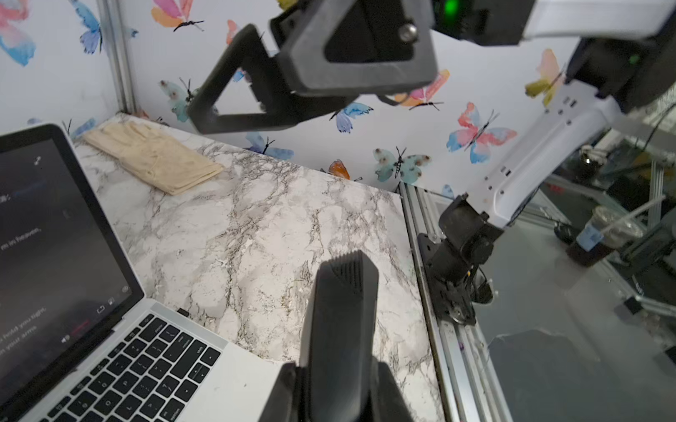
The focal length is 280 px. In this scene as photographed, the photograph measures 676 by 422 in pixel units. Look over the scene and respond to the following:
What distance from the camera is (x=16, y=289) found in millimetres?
216

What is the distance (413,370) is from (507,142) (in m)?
0.573

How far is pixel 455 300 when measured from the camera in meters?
0.484

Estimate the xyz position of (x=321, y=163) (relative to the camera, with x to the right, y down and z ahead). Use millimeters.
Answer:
(-46, -121, 772)

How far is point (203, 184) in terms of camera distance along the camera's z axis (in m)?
0.546

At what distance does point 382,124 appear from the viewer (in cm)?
69.8

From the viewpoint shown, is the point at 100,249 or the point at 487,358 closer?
the point at 100,249

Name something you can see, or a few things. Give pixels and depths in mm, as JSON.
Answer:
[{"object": "wireless mouse receiver", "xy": [183, 311], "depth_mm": 347}]

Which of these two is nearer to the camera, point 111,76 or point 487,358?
point 487,358

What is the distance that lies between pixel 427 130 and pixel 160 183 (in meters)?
0.591

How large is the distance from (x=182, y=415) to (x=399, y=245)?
0.438 meters

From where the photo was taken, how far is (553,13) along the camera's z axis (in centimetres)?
21.8

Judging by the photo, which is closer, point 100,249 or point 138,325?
point 100,249

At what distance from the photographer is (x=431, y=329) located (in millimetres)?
447

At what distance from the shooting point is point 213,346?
32.6 cm

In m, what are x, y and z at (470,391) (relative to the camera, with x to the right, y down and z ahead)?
(0.181, 0.233, 0.388)

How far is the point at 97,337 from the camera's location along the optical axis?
0.934ft

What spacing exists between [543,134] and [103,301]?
1.832 feet
